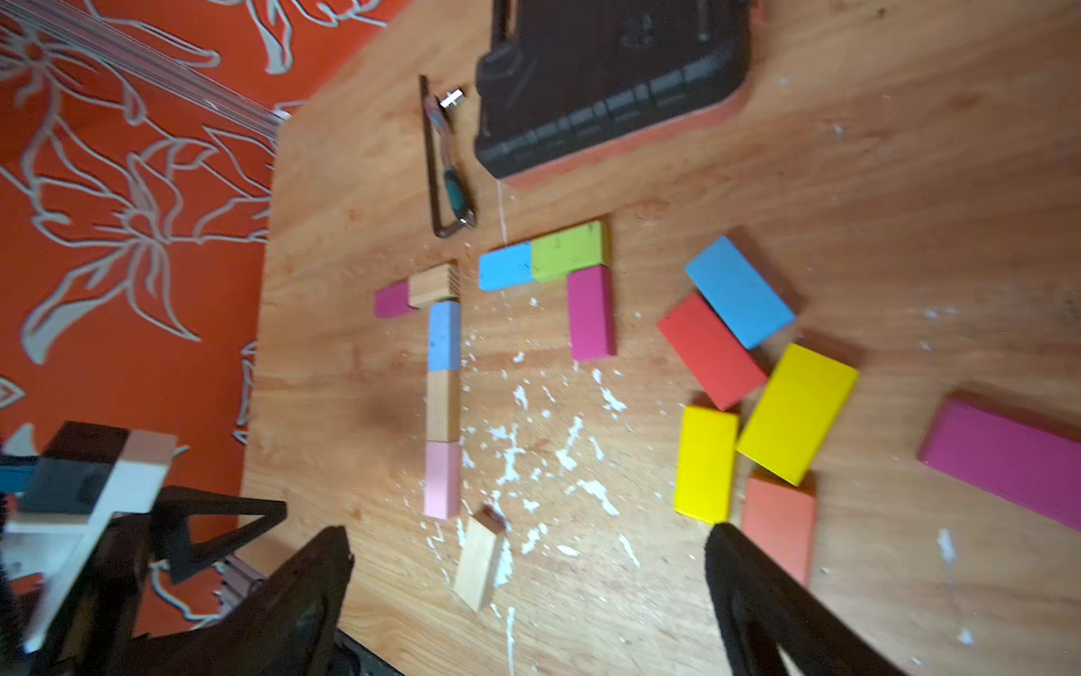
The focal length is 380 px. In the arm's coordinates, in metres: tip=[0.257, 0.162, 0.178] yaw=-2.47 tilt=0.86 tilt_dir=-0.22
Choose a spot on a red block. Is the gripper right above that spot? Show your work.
Red block: pixel (722, 364)
Going straight down, the gripper lands at: (688, 464)
Error right in the image ≈ 0.021 m
Error up in the image ≈ 0.052 m
Image right, in the arm's axes = (cos(yaw), sin(yaw)) = (cos(-2.47), sin(-2.47)) = (-0.783, -0.622)
Image up, in the arm's axes = (-sin(yaw), cos(yaw)) = (0.622, -0.783)
Move = error right × image right + error up × image up = 0.021 × (-0.783, -0.622) + 0.052 × (0.622, -0.783) = (0.016, -0.054) m
Target = tip + move = (0.257, 0.162) + (0.016, -0.054) = (0.273, 0.108) m
Length of the move = √(0.016² + (-0.054)²) = 0.056 m
Lined up (within 0.02 m)? 0.056 ≥ 0.02, so no
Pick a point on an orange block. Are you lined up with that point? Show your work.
Orange block: pixel (778, 508)
Going straight down, the gripper lands at: (688, 464)
Error right in the image ≈ 0.042 m
Error up in the image ≈ -0.016 m
Image right, in the arm's axes = (cos(yaw), sin(yaw)) = (cos(-2.47), sin(-2.47)) = (-0.783, -0.622)
Image up, in the arm's axes = (-sin(yaw), cos(yaw)) = (0.622, -0.783)
Move = error right × image right + error up × image up = 0.042 × (-0.783, -0.622) + (-0.016) × (0.622, -0.783) = (-0.043, -0.014) m
Target = tip + move = (0.257, 0.162) + (-0.043, -0.014) = (0.214, 0.148) m
Length of the move = √((-0.043)² + (-0.014)²) = 0.045 m
Lined up (within 0.02 m)? 0.045 ≥ 0.02, so no
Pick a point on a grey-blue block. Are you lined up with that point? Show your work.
Grey-blue block: pixel (749, 306)
Going straight down, the gripper lands at: (688, 464)
Error right in the image ≈ 0.036 m
Error up in the image ≈ 0.082 m
Image right, in the arm's axes = (cos(yaw), sin(yaw)) = (cos(-2.47), sin(-2.47)) = (-0.783, -0.622)
Image up, in the arm's axes = (-sin(yaw), cos(yaw)) = (0.622, -0.783)
Move = error right × image right + error up × image up = 0.036 × (-0.783, -0.622) + 0.082 × (0.622, -0.783) = (0.023, -0.087) m
Target = tip + move = (0.257, 0.162) + (0.023, -0.087) = (0.280, 0.075) m
Length of the move = √(0.023² + (-0.087)²) = 0.090 m
Lined up (within 0.02 m)? 0.090 ≥ 0.02, so no
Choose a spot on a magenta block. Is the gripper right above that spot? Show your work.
Magenta block: pixel (587, 283)
Going straight down, the gripper lands at: (688, 464)
Error right in the image ≈ -0.062 m
Error up in the image ≈ 0.110 m
Image right, in the arm's axes = (cos(yaw), sin(yaw)) = (cos(-2.47), sin(-2.47)) = (-0.783, -0.622)
Image up, in the arm's axes = (-sin(yaw), cos(yaw)) = (0.622, -0.783)
Move = error right × image right + error up × image up = -0.062 × (-0.783, -0.622) + 0.110 × (0.622, -0.783) = (0.117, -0.048) m
Target = tip + move = (0.257, 0.162) + (0.117, -0.048) = (0.374, 0.114) m
Length of the move = √(0.117² + (-0.048)²) = 0.126 m
Lined up (within 0.02 m)? 0.126 ≥ 0.02, so no
